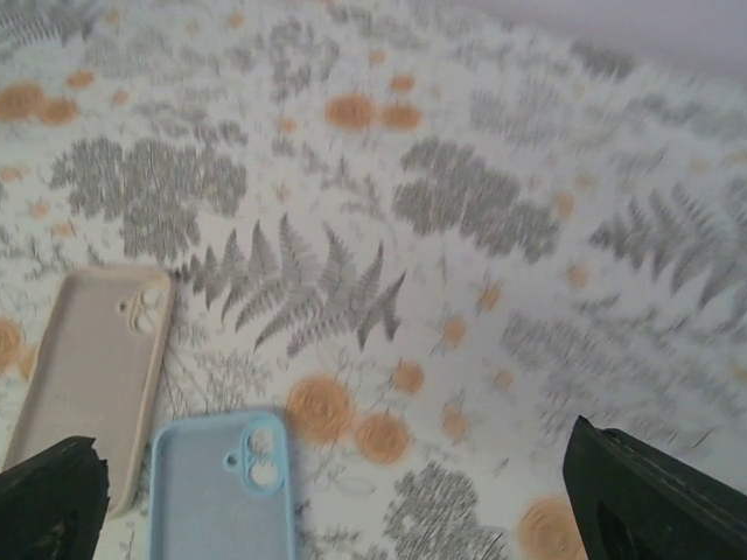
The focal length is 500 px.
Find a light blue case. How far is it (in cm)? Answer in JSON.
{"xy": [221, 516], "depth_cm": 27.3}
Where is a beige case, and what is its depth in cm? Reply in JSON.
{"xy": [100, 355], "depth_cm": 31.5}
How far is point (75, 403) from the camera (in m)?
0.301
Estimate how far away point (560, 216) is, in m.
0.357
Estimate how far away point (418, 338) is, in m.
0.317
